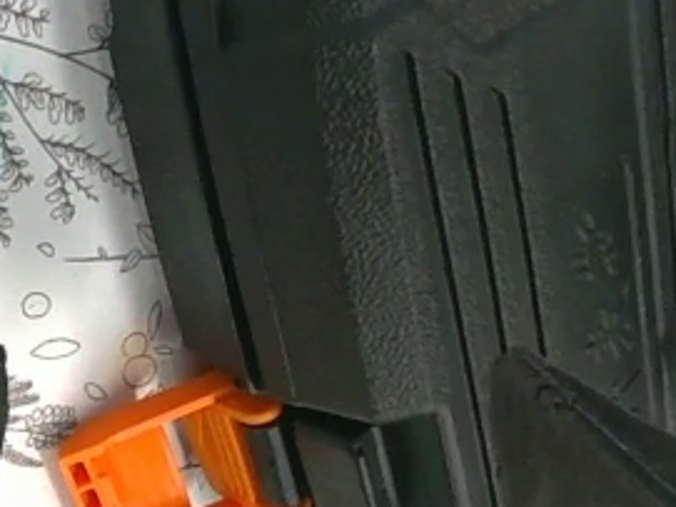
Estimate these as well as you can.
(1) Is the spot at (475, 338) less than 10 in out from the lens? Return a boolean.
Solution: True
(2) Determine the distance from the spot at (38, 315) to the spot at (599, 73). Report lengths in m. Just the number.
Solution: 0.127
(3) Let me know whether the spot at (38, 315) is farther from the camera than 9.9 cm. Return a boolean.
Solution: True
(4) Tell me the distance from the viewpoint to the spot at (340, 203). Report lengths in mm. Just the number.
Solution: 167
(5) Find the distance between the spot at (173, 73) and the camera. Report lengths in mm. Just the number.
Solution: 175
